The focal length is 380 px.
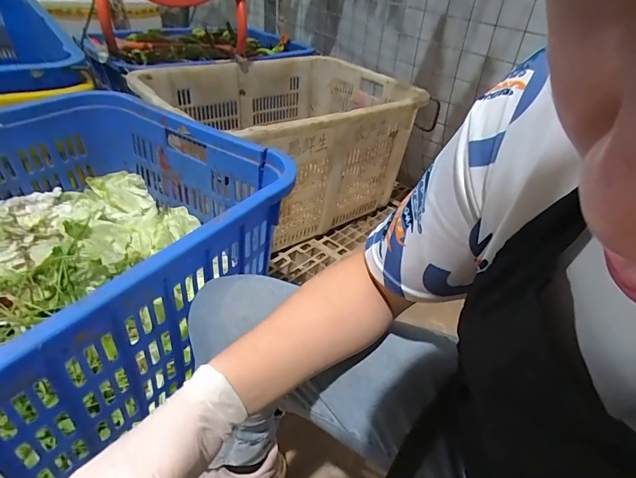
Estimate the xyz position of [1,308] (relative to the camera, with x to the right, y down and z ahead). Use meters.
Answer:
(-0.467, 0.102, 0.564)

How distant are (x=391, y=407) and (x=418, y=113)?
82.5 cm

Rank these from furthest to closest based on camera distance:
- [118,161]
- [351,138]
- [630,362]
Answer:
[351,138], [118,161], [630,362]

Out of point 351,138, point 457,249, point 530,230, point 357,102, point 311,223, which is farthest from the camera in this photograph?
point 357,102

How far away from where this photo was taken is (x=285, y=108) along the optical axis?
1269 millimetres

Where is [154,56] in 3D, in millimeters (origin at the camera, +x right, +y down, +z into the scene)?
(-450, -501, 1052)

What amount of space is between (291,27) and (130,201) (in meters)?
1.065

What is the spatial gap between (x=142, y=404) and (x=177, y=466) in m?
0.289

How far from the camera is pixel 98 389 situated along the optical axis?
40.5cm

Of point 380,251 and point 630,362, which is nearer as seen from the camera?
point 630,362

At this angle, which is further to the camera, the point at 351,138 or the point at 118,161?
the point at 351,138

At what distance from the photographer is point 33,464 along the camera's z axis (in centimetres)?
37.6

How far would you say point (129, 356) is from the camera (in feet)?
1.393

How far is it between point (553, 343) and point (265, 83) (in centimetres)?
113.1

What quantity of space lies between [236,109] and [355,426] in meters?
0.980

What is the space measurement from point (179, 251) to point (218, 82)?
0.823 meters

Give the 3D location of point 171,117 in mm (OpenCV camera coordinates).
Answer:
(-254, -211, 663)

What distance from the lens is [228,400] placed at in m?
0.284

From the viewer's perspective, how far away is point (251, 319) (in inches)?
15.59

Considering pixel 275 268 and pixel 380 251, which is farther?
pixel 275 268

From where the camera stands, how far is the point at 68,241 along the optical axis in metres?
0.618

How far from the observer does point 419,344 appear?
44.2 cm

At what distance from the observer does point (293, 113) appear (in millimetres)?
1301
